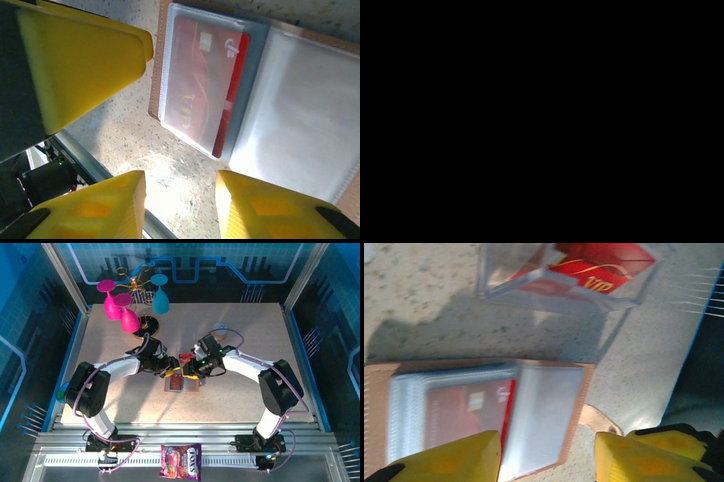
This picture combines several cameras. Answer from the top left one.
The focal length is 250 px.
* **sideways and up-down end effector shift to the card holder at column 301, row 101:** right 6 centimetres; up 1 centimetre
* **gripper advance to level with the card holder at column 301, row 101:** 4 centimetres
